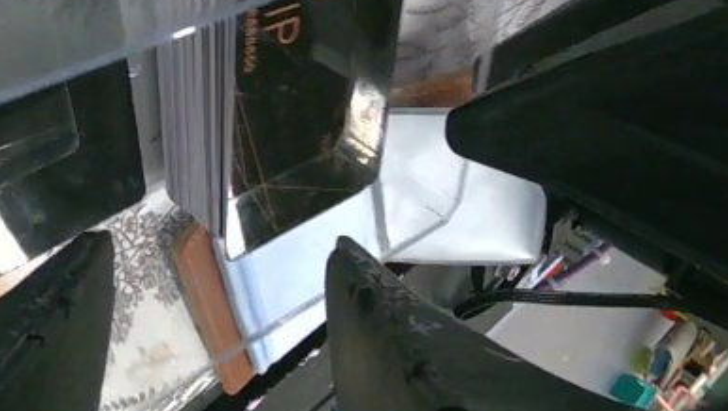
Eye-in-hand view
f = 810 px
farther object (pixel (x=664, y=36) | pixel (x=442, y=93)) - pixel (x=442, y=93)
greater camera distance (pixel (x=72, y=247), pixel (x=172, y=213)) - pixel (x=172, y=213)
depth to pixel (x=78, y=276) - 11 cm
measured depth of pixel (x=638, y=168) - 19 cm
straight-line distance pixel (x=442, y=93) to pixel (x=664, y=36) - 12 cm
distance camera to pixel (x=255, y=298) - 30 cm
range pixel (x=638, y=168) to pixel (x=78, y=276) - 13 cm
